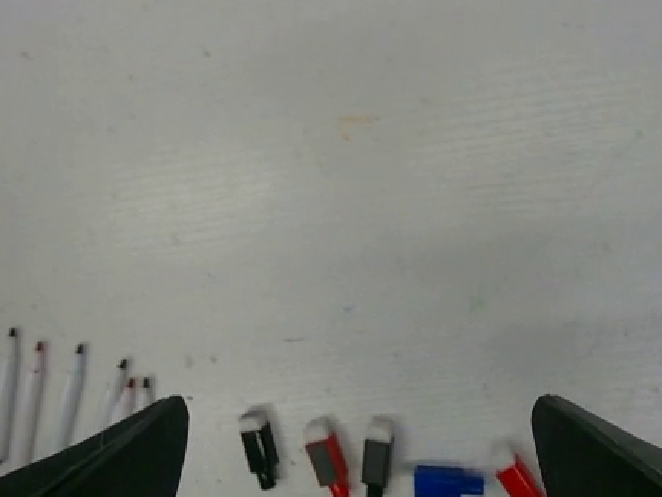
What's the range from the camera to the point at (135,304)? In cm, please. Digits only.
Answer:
32.9
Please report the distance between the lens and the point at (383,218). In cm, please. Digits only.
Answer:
28.3
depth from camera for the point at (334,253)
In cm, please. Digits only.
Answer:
29.2
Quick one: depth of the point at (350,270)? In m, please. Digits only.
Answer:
0.290
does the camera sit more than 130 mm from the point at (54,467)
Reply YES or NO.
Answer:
NO
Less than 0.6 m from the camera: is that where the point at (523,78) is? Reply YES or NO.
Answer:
YES
